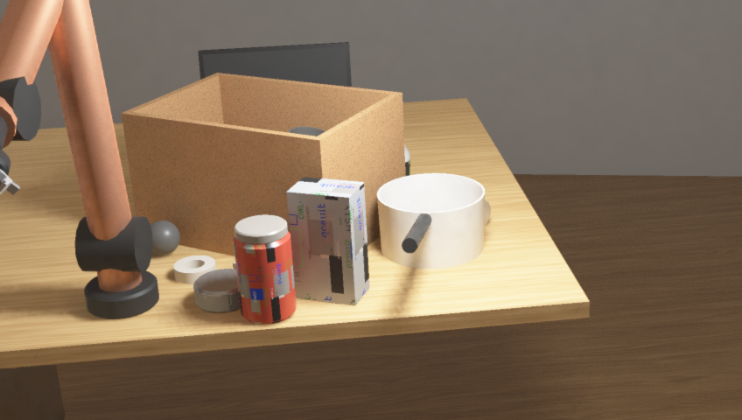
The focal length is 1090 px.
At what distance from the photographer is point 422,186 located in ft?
5.942

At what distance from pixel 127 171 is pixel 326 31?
202.8 centimetres

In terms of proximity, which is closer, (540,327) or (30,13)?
(30,13)

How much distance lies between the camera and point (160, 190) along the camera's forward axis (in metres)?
1.798

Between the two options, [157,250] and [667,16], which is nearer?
[157,250]

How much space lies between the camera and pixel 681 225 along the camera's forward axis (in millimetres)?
3659

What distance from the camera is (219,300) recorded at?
1.574 m

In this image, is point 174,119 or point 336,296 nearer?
point 336,296

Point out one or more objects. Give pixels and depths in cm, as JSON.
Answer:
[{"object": "jar", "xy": [264, 269], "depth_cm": 150.9}]

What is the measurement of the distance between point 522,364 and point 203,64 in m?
1.201

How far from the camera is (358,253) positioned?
157.6 cm

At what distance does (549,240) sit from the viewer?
1.767m

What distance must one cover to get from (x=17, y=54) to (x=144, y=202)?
0.513 metres

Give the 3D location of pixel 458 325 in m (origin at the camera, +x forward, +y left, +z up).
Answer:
(1.564, -0.126, -0.164)

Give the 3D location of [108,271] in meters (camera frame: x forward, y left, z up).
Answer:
(1.577, 0.378, -0.089)

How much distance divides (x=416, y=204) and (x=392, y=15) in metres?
2.312

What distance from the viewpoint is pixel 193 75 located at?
4.236 metres

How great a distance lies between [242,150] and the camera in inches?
66.16
